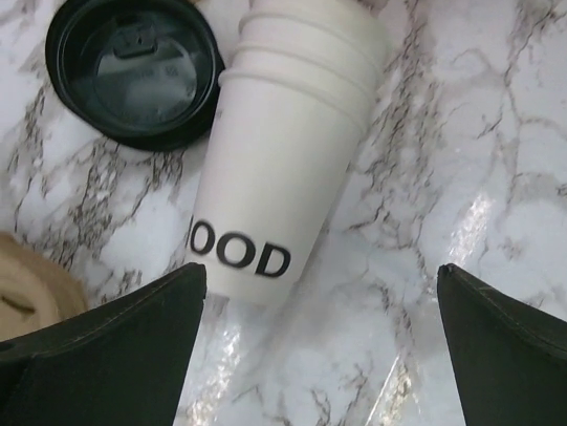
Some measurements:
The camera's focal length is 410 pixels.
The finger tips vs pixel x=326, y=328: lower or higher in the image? higher
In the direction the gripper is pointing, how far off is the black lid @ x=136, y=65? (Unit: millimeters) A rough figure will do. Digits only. 147
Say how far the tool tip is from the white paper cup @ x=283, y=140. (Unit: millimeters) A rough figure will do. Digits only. 82
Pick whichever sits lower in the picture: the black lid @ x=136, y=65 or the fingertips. the fingertips
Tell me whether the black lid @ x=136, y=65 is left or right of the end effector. left
